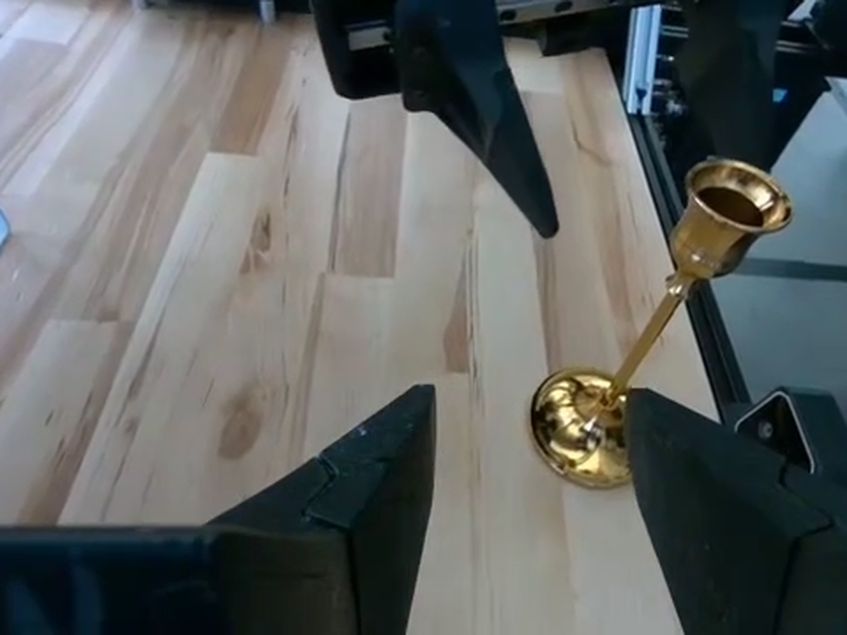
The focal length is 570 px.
distance gripper fingertips→the shiny gold candle stick holder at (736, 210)?
Straight-line range from the fingertips to the shiny gold candle stick holder: 11 cm.
